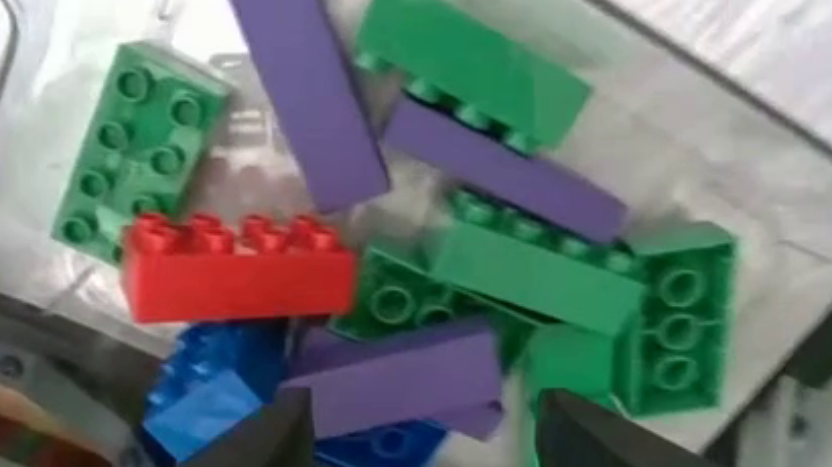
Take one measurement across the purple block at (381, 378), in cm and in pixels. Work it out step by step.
Real span: about 6.7 cm
Edges: (285, 380), (502, 377)
Span in pixels = sqrt((502 - 285)^2 + (380 - 377)^2) = 217 px
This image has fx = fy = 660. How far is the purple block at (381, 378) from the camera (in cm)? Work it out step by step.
Distance from the camera = focal length * real span / span in pixels = 660 * 6.7 / 217 = 20.4 cm
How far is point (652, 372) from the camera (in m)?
0.216
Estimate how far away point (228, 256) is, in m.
0.182
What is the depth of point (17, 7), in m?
0.198
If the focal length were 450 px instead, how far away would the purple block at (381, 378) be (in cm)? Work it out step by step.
Distance from the camera = focal length * real span / span in pixels = 450 * 6.7 / 217 = 13.9 cm
